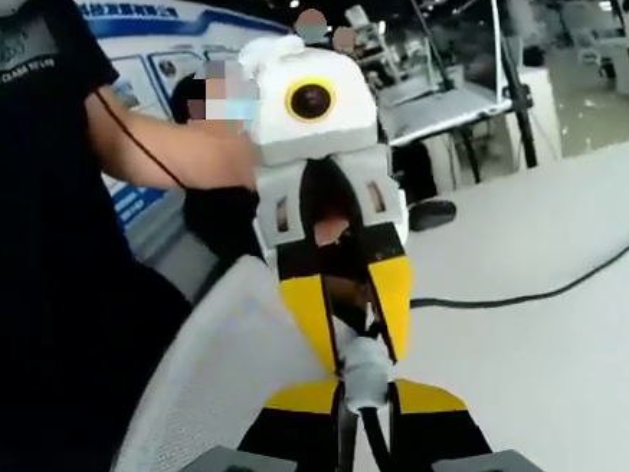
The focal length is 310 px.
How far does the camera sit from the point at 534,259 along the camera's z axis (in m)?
0.332

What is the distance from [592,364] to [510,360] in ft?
0.303

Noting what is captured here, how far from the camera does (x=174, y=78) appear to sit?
1763 millimetres

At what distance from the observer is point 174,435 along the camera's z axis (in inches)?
8.66

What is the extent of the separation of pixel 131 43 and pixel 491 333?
7.323ft

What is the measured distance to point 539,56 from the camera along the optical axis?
3143 millimetres

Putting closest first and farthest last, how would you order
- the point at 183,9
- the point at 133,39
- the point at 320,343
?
the point at 320,343
the point at 133,39
the point at 183,9

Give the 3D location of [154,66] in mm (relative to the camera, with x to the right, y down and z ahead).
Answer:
(-1097, -1093, 1587)

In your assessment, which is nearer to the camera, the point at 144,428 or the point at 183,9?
the point at 144,428

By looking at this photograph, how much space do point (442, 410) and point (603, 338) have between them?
285 millimetres

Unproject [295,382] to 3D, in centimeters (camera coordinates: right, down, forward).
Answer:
(-2.6, 17.5, 33.6)

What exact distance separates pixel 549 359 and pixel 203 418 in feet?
1.149

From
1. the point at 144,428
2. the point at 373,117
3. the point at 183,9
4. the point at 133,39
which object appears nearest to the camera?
the point at 373,117

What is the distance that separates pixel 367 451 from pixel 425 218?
0.390 m

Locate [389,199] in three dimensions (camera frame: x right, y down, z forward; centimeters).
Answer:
(4.1, -2.0, 16.5)

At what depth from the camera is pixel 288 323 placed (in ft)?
1.256

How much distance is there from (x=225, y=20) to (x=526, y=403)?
345.8 centimetres

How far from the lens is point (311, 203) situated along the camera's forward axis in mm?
178

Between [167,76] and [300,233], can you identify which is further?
[167,76]

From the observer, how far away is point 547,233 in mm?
353

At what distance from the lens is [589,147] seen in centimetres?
161.9

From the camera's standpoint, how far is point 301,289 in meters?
0.147

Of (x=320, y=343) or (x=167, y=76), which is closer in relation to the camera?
(x=320, y=343)
